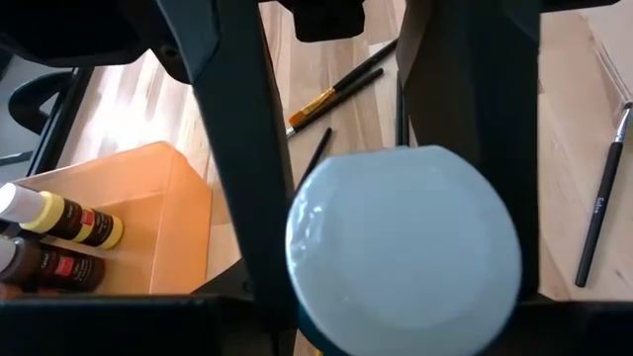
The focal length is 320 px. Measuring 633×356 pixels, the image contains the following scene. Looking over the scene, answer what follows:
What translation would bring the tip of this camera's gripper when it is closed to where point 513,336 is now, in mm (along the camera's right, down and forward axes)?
(18, 4, -64)

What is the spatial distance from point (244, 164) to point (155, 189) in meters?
0.33

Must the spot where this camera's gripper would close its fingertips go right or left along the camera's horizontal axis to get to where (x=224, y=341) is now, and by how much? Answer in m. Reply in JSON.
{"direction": "left", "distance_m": 0.022}

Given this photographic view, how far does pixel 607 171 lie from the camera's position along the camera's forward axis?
0.21 m

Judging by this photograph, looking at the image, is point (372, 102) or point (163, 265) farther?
point (372, 102)

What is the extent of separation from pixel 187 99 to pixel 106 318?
39.3cm

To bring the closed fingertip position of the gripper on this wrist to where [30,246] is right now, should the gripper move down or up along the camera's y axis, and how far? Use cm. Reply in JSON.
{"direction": "down", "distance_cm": 3.4}

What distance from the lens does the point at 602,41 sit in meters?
0.26

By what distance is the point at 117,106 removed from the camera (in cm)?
42.4

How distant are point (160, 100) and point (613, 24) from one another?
1.521ft

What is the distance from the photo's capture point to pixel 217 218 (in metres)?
0.30

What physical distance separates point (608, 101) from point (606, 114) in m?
0.01

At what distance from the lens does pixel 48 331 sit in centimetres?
3.5

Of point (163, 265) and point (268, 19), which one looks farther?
point (268, 19)

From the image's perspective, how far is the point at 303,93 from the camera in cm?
33.2

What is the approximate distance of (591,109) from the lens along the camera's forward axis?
237 mm

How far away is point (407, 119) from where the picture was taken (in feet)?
0.92

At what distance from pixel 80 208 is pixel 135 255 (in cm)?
6.5

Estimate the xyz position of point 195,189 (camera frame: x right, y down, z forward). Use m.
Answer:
(-0.108, 0.008, 0.281)

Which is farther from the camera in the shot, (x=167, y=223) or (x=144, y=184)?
(x=144, y=184)

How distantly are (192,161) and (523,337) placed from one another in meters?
0.34

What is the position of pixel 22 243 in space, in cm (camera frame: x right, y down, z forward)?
(-23.3, 5.0, 24.9)

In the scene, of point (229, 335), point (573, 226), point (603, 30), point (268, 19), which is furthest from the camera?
point (268, 19)

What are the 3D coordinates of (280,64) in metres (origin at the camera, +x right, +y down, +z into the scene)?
(-0.043, -0.131, 0.362)

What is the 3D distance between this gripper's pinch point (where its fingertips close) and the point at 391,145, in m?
0.18

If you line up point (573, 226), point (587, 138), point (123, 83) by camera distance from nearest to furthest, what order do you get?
point (573, 226) → point (587, 138) → point (123, 83)

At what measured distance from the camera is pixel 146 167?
0.963ft
